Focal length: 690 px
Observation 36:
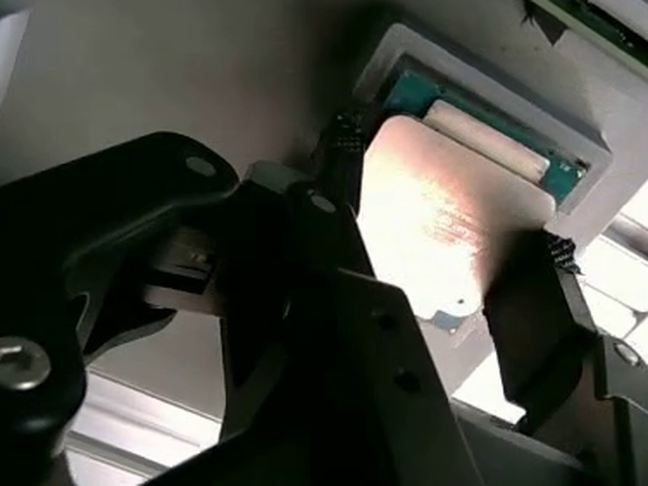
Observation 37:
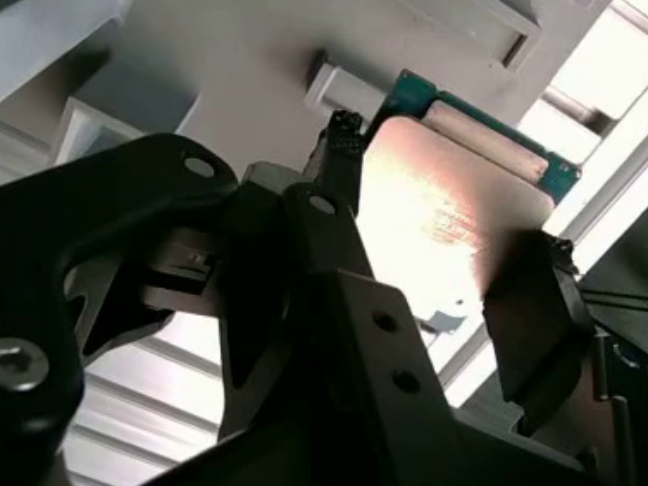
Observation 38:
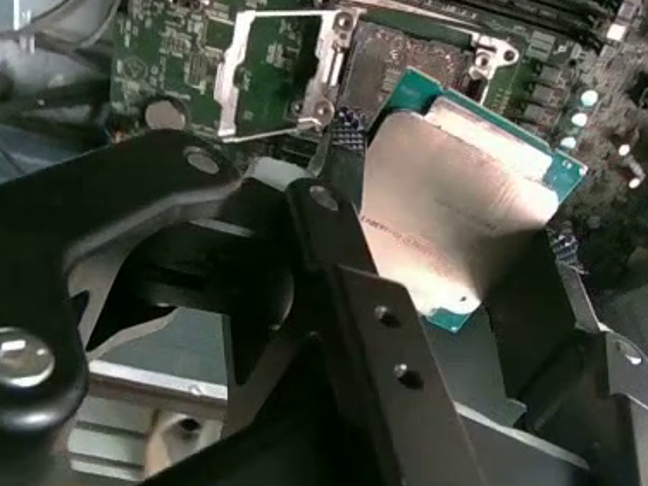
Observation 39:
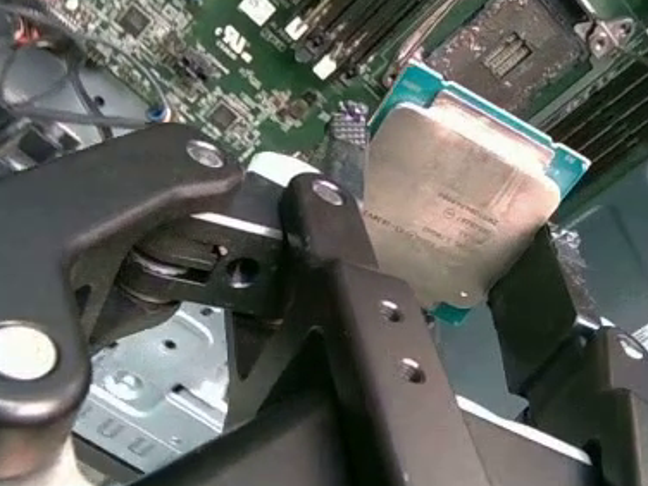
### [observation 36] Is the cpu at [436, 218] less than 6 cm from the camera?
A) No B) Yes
A

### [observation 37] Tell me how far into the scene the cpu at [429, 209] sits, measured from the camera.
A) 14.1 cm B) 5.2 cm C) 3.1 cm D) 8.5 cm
A

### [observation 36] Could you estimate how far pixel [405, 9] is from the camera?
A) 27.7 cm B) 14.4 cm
B

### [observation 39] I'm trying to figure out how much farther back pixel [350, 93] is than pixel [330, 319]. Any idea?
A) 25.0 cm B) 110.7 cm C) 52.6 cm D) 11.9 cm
A

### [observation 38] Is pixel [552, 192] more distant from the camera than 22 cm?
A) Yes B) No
B

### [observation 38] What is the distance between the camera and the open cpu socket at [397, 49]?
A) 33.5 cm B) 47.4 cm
A

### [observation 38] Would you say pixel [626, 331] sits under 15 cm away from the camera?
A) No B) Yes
A

